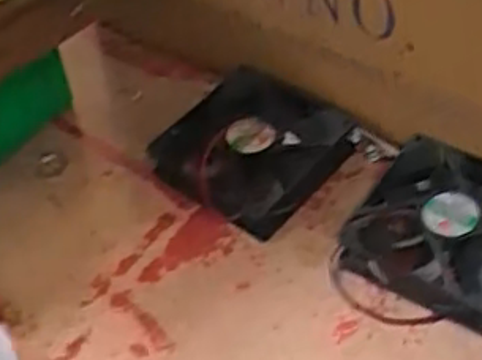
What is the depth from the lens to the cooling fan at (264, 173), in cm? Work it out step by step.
Opposite edges: (197, 202), (307, 94)
Physical span parallel to the image plane: about 9.5 cm
Span in the image = sqrt((307 - 197)^2 + (202 - 94)^2) = 154 px
Focal length: about 910 px
Distance = focal length * physical span / span in the image = 910 * 9.5 / 154 = 56.1 cm
